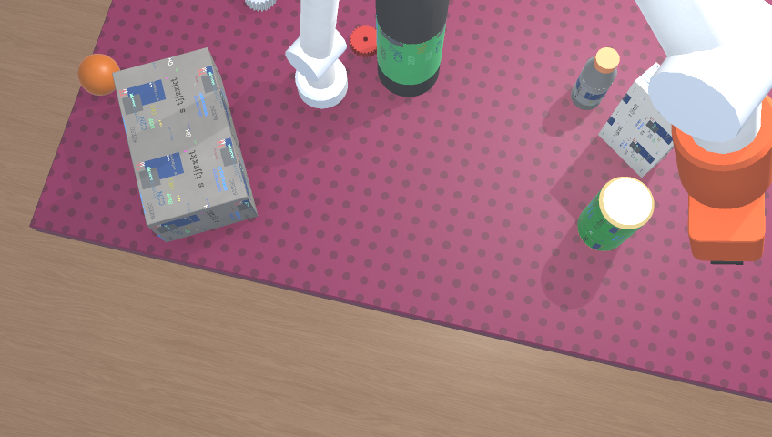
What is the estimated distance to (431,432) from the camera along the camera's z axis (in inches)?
73.94

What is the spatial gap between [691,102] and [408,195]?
675 mm

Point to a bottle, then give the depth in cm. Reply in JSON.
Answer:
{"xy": [595, 79], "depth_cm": 103.8}

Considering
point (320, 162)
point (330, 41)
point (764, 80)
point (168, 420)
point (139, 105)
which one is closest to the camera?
point (764, 80)

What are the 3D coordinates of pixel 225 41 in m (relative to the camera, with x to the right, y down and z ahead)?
(-0.230, -0.254, 1.151)

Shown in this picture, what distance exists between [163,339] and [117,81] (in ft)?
3.394

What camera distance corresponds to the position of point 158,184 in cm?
99.8

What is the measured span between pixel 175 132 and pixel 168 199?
89mm

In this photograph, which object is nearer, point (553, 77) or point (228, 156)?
point (228, 156)

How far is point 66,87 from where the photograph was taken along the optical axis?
2115mm

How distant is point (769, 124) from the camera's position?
487 mm

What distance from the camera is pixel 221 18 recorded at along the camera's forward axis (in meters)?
1.160

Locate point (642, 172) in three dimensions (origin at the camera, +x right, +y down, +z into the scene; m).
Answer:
(0.345, -0.062, 1.082)

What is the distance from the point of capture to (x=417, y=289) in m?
1.053

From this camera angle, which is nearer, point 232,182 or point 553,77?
point 232,182

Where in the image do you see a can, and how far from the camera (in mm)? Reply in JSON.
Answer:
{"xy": [615, 213], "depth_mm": 954}

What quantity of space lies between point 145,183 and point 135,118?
8.9cm

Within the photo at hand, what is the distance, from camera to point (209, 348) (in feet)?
6.338

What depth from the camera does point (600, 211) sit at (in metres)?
0.962
